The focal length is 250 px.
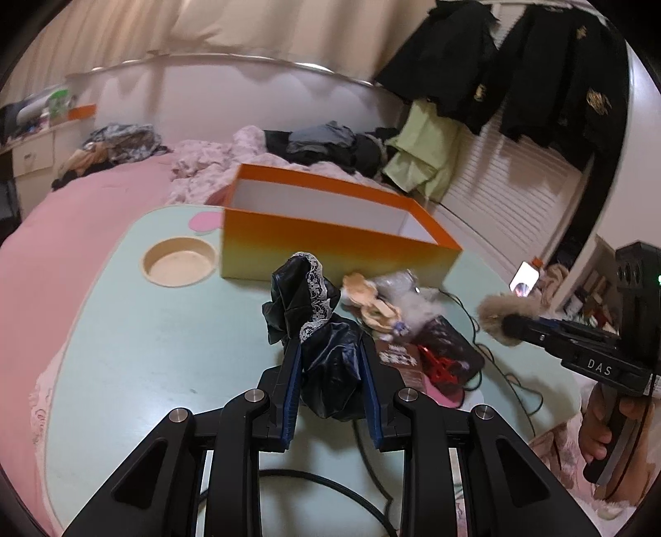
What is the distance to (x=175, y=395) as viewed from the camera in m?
0.122

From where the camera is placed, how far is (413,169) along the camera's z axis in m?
1.055

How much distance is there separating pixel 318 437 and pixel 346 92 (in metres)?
1.544

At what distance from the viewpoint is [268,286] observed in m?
0.220

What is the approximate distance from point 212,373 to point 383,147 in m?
1.325

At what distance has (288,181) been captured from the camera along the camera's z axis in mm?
284

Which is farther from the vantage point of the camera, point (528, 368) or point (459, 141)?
point (459, 141)

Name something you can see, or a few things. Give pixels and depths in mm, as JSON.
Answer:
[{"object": "dark packet", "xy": [450, 347], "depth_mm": 167}, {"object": "pale green table", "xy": [165, 343], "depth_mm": 146}, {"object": "open orange box", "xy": [330, 252], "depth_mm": 213}, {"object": "red clip", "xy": [437, 364], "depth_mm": 172}]

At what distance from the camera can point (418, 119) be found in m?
0.948

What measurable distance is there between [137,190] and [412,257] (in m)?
0.951

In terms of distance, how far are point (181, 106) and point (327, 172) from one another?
91.1cm

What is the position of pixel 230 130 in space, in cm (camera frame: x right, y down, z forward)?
(-53.5, -80.4, 111.7)

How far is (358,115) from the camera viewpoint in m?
1.256

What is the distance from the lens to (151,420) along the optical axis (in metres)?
0.103

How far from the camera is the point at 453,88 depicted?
0.677 m

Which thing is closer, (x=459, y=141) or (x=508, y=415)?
(x=508, y=415)

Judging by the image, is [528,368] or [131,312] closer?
[131,312]

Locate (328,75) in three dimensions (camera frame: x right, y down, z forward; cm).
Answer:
(-1.3, -112.1, 105.9)
